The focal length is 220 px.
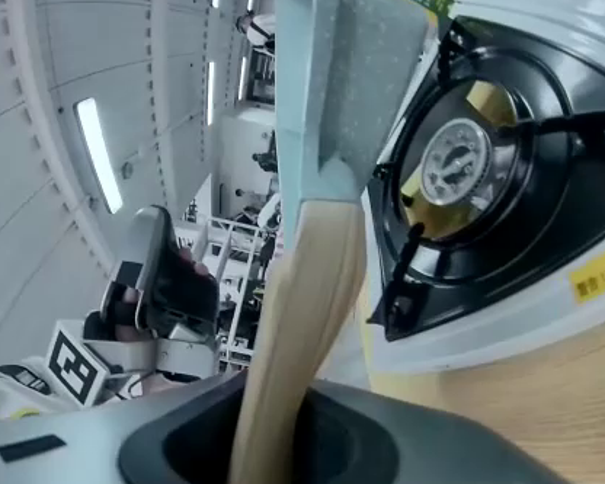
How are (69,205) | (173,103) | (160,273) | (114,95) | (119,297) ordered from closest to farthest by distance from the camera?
1. (119,297)
2. (160,273)
3. (69,205)
4. (114,95)
5. (173,103)

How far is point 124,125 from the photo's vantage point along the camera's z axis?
6.849ft

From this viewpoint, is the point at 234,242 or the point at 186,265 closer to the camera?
the point at 186,265

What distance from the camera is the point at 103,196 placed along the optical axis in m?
1.672

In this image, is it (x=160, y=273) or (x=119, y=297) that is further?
(x=160, y=273)

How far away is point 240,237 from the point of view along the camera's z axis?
3801mm

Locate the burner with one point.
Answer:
(464, 160)

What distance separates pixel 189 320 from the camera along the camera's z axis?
18.2cm

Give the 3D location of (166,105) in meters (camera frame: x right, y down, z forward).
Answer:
(-1.998, -2.205, 2.757)

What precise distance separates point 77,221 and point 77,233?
17.5 centimetres

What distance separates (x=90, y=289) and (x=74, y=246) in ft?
2.323

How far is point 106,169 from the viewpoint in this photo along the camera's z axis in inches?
62.87

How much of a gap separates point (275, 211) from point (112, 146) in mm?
2172

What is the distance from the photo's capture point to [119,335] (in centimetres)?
12.6

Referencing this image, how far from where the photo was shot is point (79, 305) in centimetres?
176.4

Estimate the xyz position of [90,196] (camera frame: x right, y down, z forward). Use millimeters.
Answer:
(-2288, -582, 1748)

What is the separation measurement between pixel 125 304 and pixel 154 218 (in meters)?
0.075

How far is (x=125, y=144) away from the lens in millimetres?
2236
